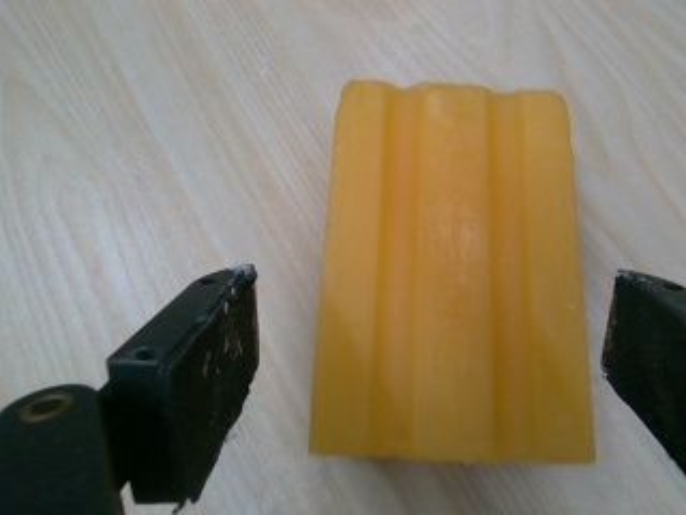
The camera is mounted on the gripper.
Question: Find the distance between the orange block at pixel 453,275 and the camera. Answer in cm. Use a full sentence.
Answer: From the lens, the orange block at pixel 453,275 is about 12.5 centimetres away.

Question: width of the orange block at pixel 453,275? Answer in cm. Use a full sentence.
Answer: A gripper closing on the orange block at pixel 453,275 needs an opening of about 7.0 centimetres.

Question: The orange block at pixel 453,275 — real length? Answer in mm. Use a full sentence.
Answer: Lengthwise, the orange block at pixel 453,275 comes in at around 104 millimetres.

